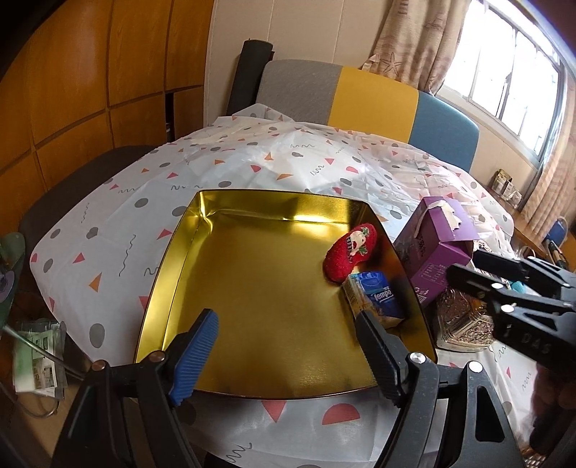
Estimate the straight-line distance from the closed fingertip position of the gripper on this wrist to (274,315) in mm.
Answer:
115

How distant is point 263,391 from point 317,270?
0.169m

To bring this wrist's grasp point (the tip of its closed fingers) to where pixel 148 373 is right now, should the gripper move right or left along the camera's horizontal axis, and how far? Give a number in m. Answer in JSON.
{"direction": "left", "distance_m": 0.051}

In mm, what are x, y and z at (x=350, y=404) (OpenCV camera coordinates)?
(64, 151, 174)

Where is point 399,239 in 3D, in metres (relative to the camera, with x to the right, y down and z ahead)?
(0.171, -0.017, 0.303)

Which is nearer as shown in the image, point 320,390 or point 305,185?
point 320,390

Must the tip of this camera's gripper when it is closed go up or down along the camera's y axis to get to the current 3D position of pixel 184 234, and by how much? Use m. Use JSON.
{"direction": "up", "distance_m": 0.057}

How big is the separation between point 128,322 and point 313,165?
49.3 cm

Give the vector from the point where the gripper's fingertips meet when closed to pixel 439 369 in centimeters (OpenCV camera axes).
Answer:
(6.2, 1.3, -6.6)

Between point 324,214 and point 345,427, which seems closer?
point 345,427

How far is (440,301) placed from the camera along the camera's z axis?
0.243 metres

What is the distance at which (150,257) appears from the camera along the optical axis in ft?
0.892

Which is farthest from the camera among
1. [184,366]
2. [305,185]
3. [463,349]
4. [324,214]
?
[305,185]

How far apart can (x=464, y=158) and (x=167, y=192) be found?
1.203 metres

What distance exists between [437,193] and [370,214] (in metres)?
0.438

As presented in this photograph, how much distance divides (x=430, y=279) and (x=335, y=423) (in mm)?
193

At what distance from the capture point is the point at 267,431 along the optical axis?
0.492ft

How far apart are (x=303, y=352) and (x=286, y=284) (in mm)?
88

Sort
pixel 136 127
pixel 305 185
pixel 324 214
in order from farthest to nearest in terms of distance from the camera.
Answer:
pixel 136 127, pixel 305 185, pixel 324 214

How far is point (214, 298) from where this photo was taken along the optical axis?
0.243 m

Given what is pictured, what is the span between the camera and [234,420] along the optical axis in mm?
154

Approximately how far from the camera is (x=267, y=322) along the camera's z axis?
23.2 centimetres

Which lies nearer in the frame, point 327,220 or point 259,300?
point 259,300

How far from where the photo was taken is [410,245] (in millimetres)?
260

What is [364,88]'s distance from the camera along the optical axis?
748mm

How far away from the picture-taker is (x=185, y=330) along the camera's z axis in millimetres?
209

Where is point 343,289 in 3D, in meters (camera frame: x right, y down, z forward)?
(0.074, 0.049, 0.276)
